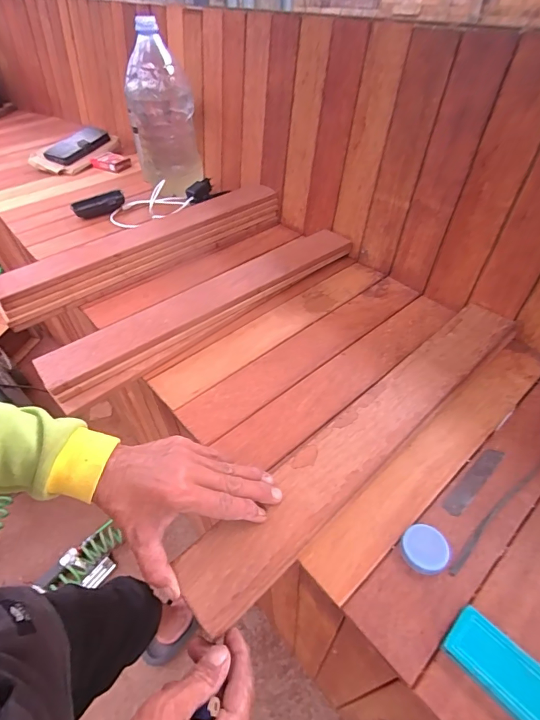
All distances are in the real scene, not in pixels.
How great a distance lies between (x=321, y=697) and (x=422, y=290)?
0.970 m

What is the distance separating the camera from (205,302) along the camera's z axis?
21.78 inches

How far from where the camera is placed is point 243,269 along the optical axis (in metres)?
0.620

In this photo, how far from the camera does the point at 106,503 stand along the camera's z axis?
1.015ft

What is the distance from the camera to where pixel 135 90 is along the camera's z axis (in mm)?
750

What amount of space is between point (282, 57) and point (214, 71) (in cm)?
22.9

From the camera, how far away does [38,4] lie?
123.2cm

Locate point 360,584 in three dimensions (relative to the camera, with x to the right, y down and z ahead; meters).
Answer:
(0.077, 0.191, 0.327)

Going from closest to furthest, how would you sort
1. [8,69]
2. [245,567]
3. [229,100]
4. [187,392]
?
[245,567], [187,392], [229,100], [8,69]

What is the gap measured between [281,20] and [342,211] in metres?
0.309

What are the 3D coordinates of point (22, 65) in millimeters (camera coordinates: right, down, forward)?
(-897, -1067, 1395)

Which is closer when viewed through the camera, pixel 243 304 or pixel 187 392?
pixel 187 392

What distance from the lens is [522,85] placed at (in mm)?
412

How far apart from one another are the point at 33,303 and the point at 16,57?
1.420m

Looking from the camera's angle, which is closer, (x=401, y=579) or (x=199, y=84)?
(x=401, y=579)

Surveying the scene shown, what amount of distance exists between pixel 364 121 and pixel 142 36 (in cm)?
47.4

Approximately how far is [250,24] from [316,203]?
0.323 meters

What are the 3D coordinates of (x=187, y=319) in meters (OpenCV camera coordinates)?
(-0.115, -0.056, 0.535)

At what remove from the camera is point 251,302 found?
580 millimetres

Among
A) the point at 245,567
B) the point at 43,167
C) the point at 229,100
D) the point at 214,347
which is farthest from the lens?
the point at 43,167

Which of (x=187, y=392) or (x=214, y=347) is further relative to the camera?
(x=214, y=347)

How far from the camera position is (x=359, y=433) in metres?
0.407

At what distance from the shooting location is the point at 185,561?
0.324 metres
